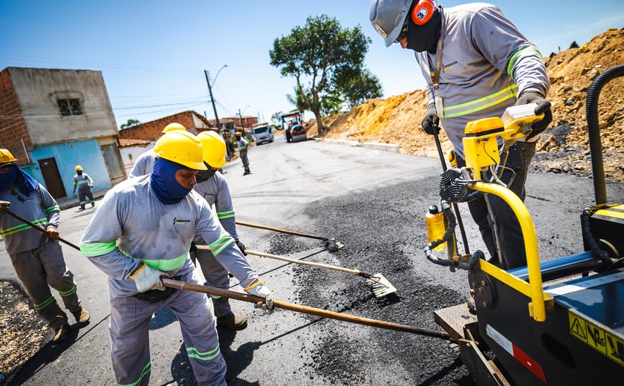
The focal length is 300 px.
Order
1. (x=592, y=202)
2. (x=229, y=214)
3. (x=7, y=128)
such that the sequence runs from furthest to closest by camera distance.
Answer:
(x=7, y=128)
(x=592, y=202)
(x=229, y=214)

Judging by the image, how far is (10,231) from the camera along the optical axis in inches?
136

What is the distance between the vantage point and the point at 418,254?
3711mm

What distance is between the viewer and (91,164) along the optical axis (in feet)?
69.7

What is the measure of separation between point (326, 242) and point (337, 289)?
4.24 feet

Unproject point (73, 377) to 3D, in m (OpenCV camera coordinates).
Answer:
(-2.23, 1.73, 2.81)

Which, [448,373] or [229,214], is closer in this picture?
[448,373]

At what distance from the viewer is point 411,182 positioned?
690 centimetres

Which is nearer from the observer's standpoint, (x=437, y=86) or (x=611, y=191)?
(x=437, y=86)

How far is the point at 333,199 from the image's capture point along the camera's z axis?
6984 mm

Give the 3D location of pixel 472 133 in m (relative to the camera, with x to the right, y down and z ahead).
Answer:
(0.78, -0.29, 1.46)

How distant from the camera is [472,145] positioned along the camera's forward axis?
1438mm

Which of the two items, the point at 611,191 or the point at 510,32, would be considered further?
the point at 611,191

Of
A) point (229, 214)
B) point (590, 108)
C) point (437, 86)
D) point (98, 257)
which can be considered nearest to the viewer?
point (590, 108)

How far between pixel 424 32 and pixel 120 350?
10.3 ft

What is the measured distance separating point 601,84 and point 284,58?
31.8 m

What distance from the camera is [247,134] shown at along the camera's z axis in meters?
63.8

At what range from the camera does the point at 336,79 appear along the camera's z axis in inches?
1243

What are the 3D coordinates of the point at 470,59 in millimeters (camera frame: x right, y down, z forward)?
(1081, -909, 2049)

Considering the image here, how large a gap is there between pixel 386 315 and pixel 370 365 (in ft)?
1.84

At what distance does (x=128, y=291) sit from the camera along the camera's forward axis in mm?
2133

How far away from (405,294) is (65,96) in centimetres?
2584

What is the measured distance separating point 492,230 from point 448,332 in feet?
2.73
